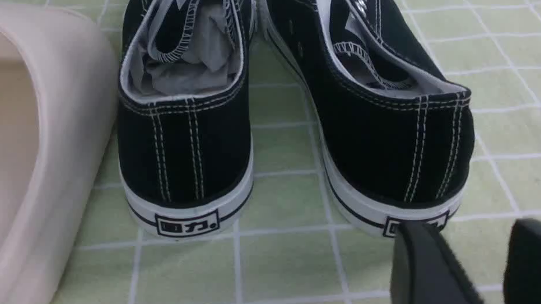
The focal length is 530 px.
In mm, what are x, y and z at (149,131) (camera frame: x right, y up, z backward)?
(-54, 9, -230)

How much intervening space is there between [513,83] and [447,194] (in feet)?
0.506

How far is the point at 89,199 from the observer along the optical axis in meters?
0.274

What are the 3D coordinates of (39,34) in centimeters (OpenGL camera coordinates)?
(-11.7, 6.0, -26.2)

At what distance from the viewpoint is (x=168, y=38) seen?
11.49 inches

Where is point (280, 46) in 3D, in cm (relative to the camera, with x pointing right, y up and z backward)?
(0.7, 7.1, -35.3)

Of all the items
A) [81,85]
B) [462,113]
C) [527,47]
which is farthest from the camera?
[527,47]

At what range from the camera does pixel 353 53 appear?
0.270 metres

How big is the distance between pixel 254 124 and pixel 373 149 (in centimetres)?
9.9

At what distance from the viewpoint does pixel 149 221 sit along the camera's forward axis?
0.257 m

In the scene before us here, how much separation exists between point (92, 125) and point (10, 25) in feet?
0.222

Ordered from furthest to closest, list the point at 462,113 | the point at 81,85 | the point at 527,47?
the point at 527,47 > the point at 81,85 > the point at 462,113

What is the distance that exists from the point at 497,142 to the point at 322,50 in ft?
0.415

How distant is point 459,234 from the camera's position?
0.272 meters

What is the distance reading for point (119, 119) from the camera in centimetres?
24.3

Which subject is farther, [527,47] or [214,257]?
[527,47]

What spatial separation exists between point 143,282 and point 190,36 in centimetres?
13.8

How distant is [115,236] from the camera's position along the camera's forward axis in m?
0.258

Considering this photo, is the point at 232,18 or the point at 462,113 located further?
the point at 232,18

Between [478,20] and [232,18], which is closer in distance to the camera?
[232,18]

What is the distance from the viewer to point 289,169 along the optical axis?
296mm

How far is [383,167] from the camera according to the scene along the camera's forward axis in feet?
0.792

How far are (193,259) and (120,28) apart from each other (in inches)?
8.19
